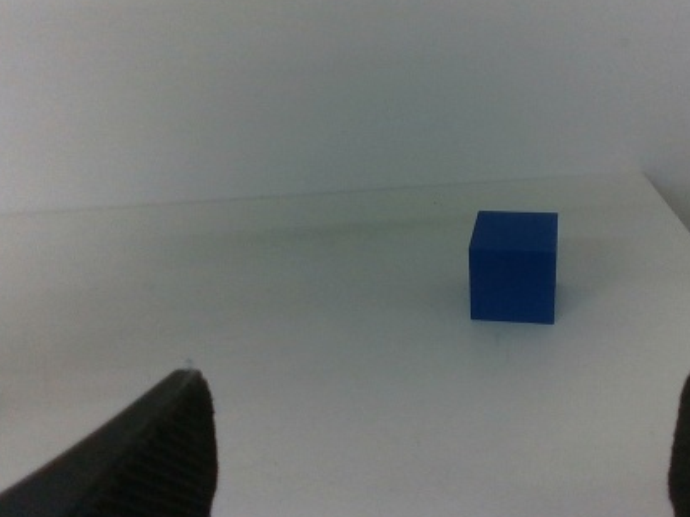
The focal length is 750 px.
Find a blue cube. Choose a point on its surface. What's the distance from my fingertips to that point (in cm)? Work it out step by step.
Where the fingertips would meet: at (439, 433), depth: about 11.9 cm
Blue cube: at (513, 240), depth: about 44.8 cm
Forward = object depth - fingertip depth = 44.8 - 11.9 = 32.9 cm
Right of the fingertips: about 6.4 cm
Down from the fingertips: about -2.6 cm
Total distance = sqrt(forward^2 + right^2 + down^2) = sqrt(32.9^2 + 6.4^2 + (-2.6)^2) = 33.6 cm
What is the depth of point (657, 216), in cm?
57.9
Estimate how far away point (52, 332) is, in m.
0.49
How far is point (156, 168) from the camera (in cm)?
64.4
